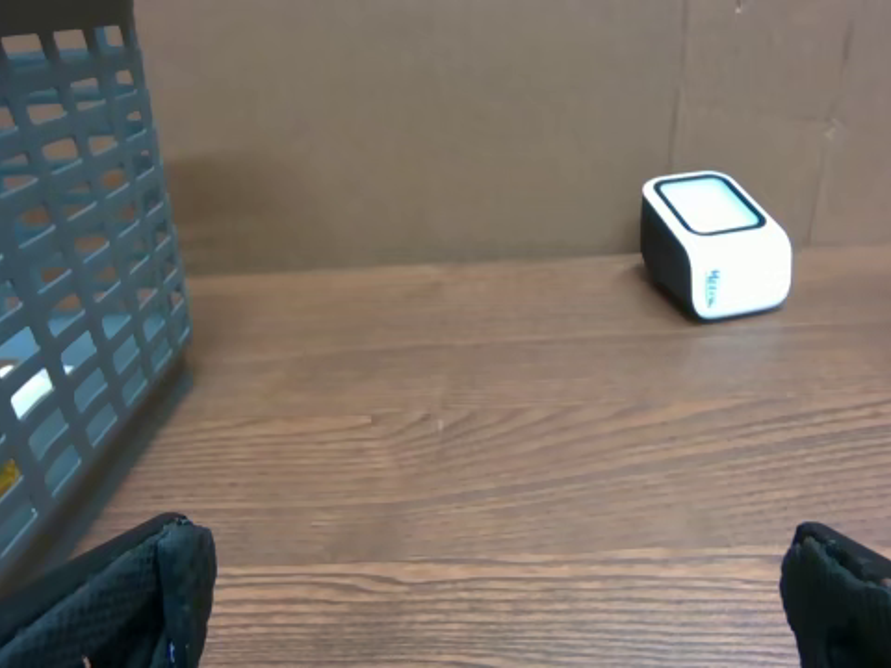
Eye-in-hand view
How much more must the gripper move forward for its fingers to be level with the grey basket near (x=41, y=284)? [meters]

Looks like 0.193 meters.

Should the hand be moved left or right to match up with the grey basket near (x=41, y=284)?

Left.

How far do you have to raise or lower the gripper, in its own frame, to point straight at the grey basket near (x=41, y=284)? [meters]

Move 0.031 meters down.

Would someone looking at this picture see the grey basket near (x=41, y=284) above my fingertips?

Yes.

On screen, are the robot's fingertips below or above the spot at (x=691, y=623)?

The robot's fingertips appear above the spot at (x=691, y=623) in the image.

